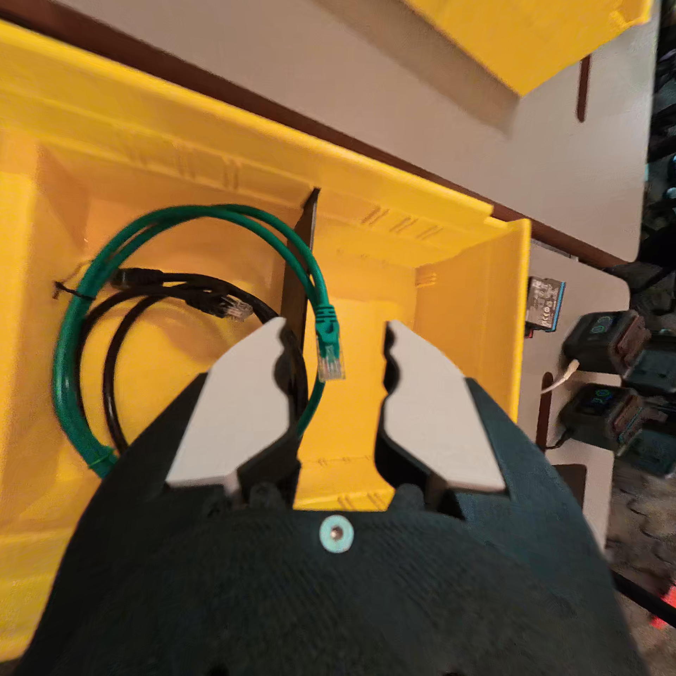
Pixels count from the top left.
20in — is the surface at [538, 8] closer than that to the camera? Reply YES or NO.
YES
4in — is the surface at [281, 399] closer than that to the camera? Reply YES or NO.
YES
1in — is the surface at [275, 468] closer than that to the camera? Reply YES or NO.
NO
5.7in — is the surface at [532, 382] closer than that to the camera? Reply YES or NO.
NO
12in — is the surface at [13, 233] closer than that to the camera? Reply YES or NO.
YES
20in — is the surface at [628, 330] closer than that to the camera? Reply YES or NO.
YES
